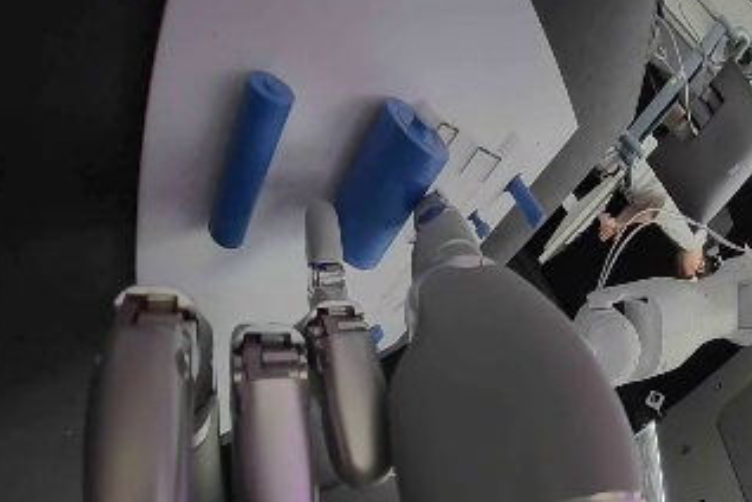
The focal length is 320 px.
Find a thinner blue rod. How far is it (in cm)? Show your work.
Location: (251, 157)
Edge pixels: (224, 247), (273, 76)
Span in pixels = sqrt((273 - 224)**2 + (247 - 76)**2) = 178 px
True span ~ 4.9 cm
Distance = focal length * true span / span in pixels = 320 * 4.9 / 178 = 8.8 cm
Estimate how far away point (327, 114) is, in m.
0.108
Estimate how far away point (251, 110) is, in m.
0.076
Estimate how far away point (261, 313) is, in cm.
18.0
